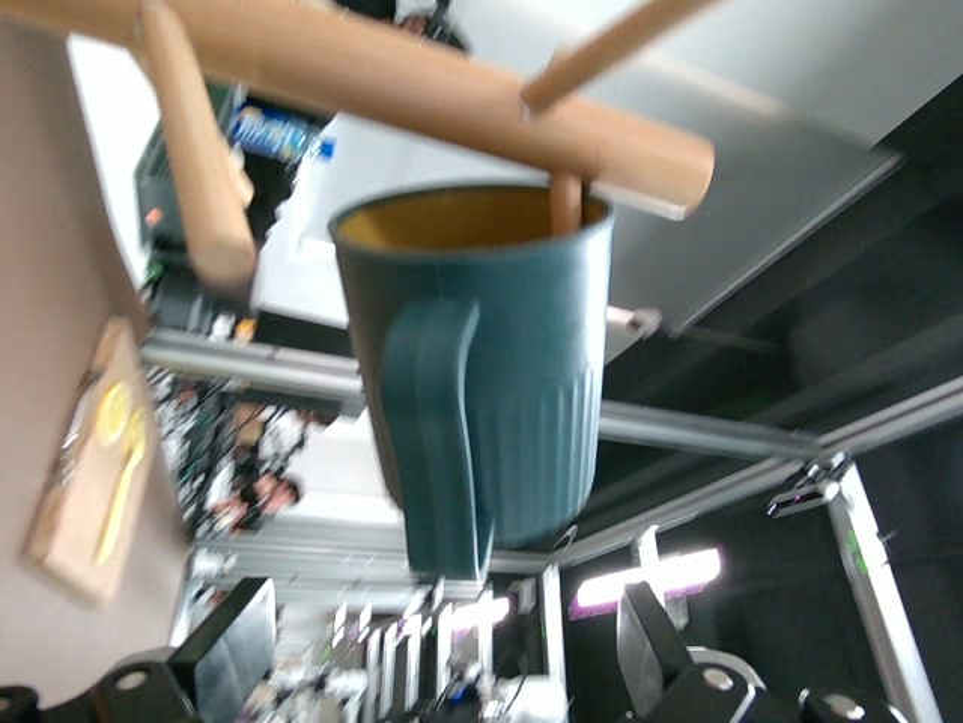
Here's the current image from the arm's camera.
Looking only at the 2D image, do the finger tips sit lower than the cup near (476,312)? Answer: Yes
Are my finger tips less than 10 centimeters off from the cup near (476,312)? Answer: Yes
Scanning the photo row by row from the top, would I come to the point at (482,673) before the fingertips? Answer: No
